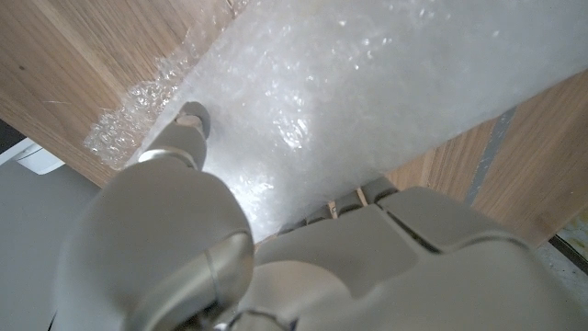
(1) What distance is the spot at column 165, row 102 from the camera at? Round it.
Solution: Roughly 6 inches.
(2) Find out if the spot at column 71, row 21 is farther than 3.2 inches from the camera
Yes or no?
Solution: Yes.
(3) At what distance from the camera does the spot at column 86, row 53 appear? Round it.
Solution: It's roughly 6 inches from the lens.
